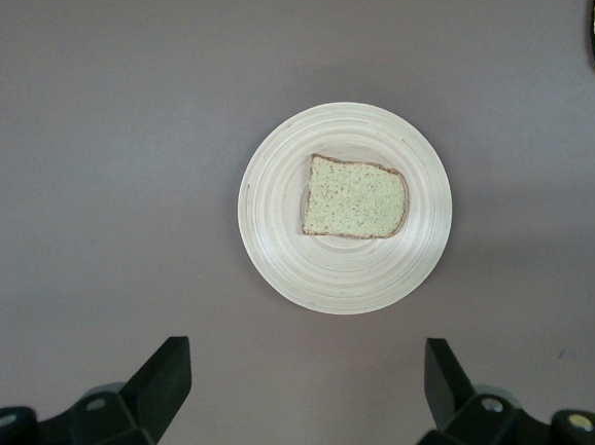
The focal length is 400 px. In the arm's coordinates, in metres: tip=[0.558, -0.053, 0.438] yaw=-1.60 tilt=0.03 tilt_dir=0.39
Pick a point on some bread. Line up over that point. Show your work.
Bread: pixel (354, 196)
Where the gripper would land: (330, 235)
Gap right in the picture ≈ 0.036 m
Gap up in the picture ≈ 0.056 m
Picture right, in the arm's axes = (cos(yaw), sin(yaw)) = (cos(-1.60), sin(-1.60)) = (-0.029, -1.000)
Picture up, in the arm's axes = (-sin(yaw), cos(yaw)) = (1.000, -0.029)
Move = gap right · picture right + gap up · picture up = 0.036 · (-0.029, -1.000) + 0.056 · (1.000, -0.029) = (0.055, -0.038) m
Target = tip + move = (0.558, -0.053) + (0.055, -0.038) = (0.613, -0.091) m
Distance to move = √(0.055² + (-0.038)²) = 0.067 m
Already lined up (within 0.02 m)? 0.067 ≥ 0.02, so no
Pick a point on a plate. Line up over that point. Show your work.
Plate: pixel (278, 257)
Where the gripper would land: (330, 235)
Gap right in the picture ≈ -0.076 m
Gap up in the picture ≈ -0.030 m
Picture right, in the arm's axes = (cos(yaw), sin(yaw)) = (cos(-1.60), sin(-1.60)) = (-0.029, -1.000)
Picture up, in the arm's axes = (-sin(yaw), cos(yaw)) = (1.000, -0.029)
Move = gap right · picture right + gap up · picture up = -0.076 · (-0.029, -1.000) + (-0.030) · (1.000, -0.029) = (-0.028, 0.077) m
Target = tip + move = (0.558, -0.053) + (-0.028, 0.077) = (0.530, 0.024) m
Distance to move = √((-0.028)² + 0.077²) = 0.082 m
Already lined up (within 0.02 m)? 0.082 ≥ 0.02, so no
